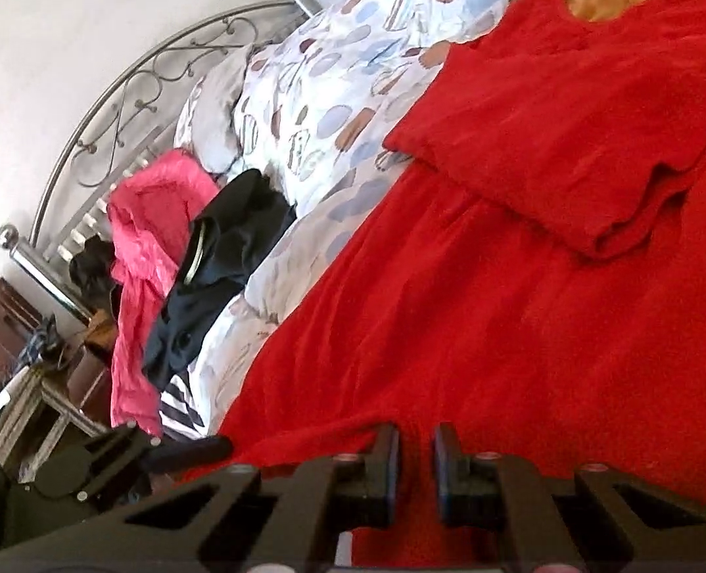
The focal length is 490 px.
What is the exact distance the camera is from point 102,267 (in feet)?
4.13

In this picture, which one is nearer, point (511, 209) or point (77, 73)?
point (511, 209)

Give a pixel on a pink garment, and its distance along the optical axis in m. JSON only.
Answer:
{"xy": [146, 255], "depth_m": 0.965}

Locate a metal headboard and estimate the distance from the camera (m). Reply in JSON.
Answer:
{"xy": [146, 79], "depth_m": 1.518}

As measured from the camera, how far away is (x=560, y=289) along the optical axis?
6.45 inches

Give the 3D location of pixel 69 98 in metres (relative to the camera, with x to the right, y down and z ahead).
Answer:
(-0.987, -0.650, 1.376)

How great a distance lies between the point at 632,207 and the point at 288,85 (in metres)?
0.79

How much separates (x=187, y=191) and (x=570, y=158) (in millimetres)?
993

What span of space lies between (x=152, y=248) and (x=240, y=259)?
0.34 metres

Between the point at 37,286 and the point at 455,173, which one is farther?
the point at 37,286

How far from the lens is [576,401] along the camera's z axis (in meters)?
0.12

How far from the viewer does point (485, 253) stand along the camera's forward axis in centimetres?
22.0

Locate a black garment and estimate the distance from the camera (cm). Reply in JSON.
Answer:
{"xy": [226, 255], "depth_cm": 67.4}

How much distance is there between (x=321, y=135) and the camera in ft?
2.14

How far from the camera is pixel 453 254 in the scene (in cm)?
23.1

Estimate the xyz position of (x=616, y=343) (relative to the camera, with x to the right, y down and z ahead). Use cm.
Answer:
(7.5, 1.6, 12.5)

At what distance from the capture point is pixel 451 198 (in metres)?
0.28

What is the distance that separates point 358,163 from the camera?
498 mm

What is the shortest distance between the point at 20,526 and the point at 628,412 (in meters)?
0.32

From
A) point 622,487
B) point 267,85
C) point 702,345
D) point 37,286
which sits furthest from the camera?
point 37,286
